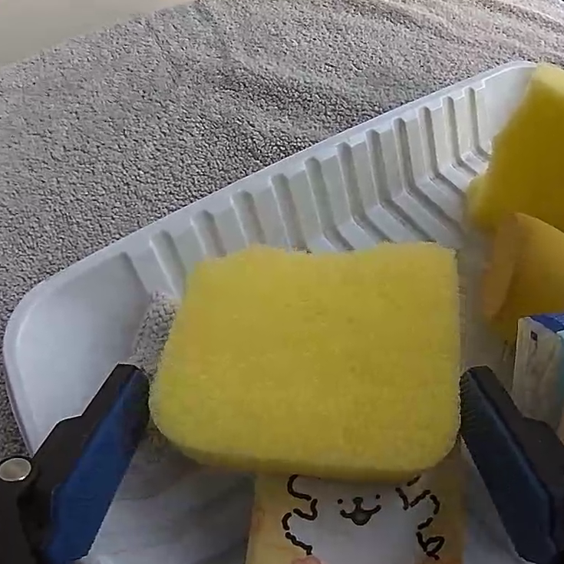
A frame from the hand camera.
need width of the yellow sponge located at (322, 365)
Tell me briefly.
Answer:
The yellow sponge located at (322, 365): about 0.066 metres.
